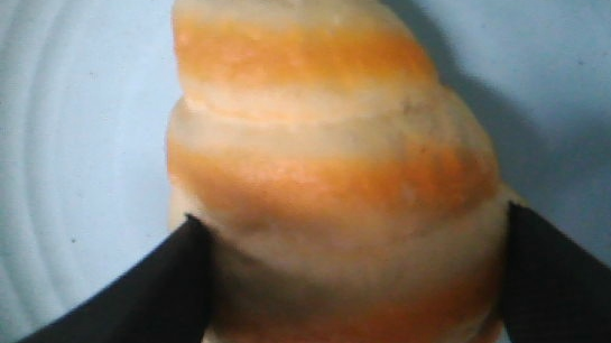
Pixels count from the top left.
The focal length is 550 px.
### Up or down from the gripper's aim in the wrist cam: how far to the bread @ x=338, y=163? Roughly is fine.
1 in up.

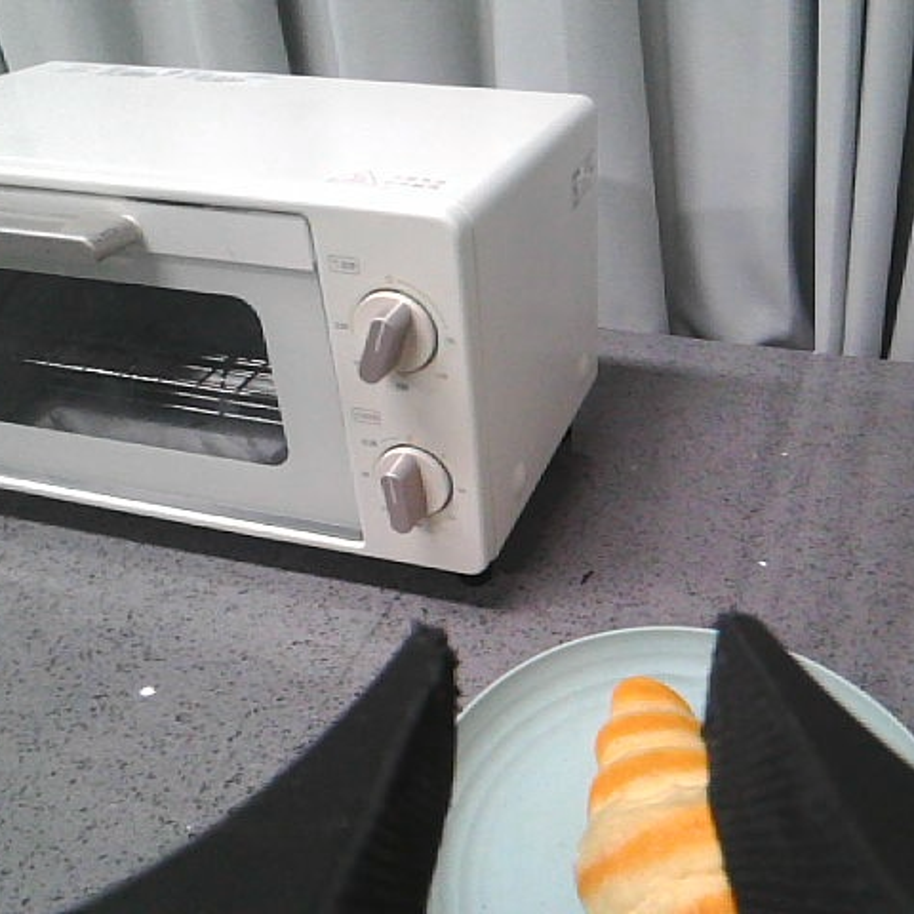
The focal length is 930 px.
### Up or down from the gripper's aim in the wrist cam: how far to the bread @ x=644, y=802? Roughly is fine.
6 in down.

